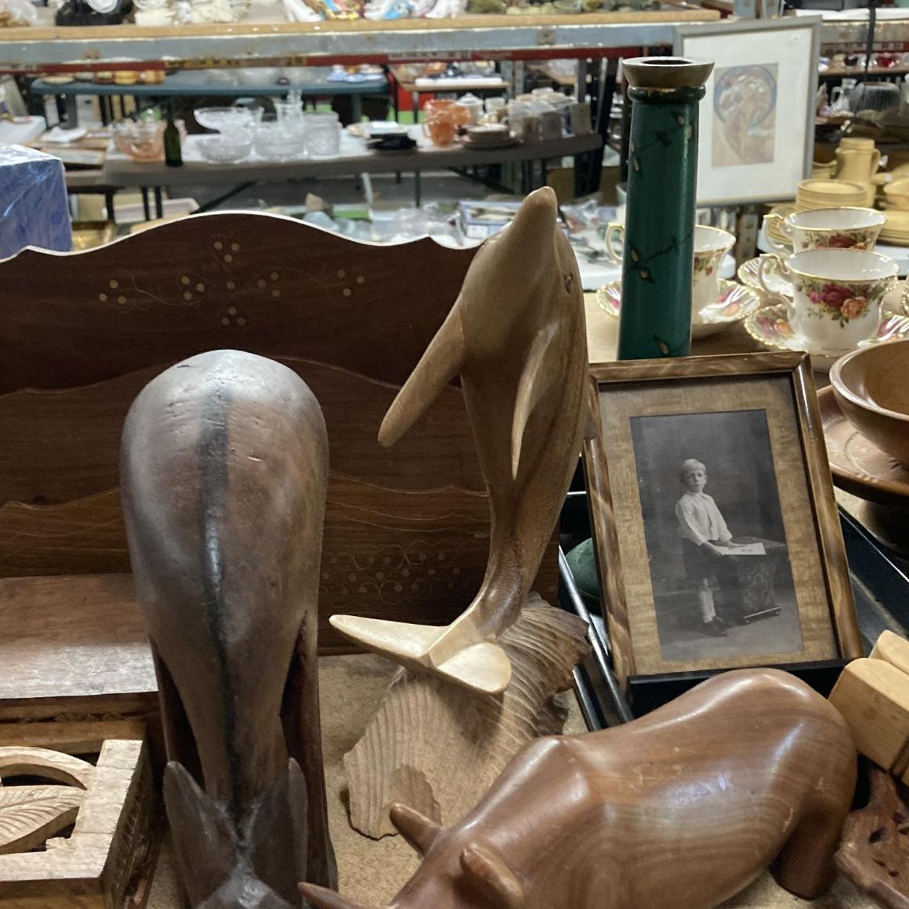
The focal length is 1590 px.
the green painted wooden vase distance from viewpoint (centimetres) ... 95.1
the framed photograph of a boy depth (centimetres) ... 87.0
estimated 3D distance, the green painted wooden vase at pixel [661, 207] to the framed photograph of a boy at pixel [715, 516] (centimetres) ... 20.4
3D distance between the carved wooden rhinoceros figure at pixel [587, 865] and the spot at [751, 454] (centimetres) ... 29.1
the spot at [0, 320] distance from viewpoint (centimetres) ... 96.8
